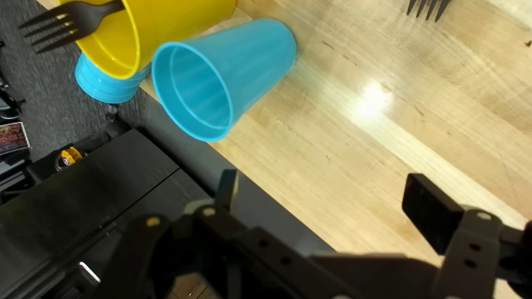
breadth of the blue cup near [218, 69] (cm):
6.3
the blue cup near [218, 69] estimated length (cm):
11.6
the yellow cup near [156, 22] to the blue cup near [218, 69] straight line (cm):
6.7
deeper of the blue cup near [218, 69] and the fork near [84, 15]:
fork
